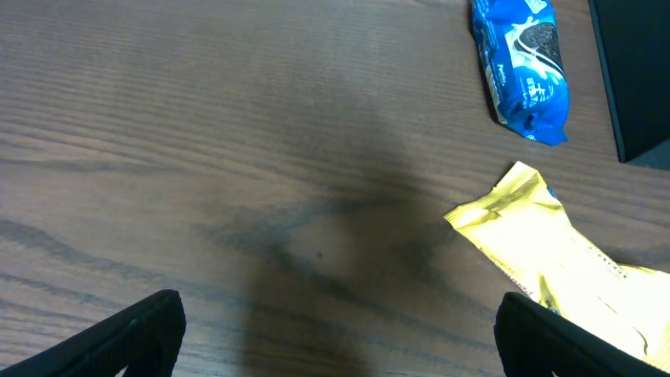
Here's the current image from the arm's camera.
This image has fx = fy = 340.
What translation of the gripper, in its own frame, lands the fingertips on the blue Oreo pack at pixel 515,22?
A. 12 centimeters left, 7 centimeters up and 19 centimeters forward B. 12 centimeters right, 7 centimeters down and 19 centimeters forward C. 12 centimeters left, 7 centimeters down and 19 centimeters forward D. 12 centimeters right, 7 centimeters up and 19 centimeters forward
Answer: D.
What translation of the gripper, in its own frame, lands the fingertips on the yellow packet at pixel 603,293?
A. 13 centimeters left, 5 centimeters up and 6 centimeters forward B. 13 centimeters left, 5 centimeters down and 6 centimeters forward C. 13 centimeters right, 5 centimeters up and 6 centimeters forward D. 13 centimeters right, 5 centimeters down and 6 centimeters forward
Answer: D.
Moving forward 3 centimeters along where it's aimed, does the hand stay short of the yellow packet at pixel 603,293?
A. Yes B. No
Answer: A.
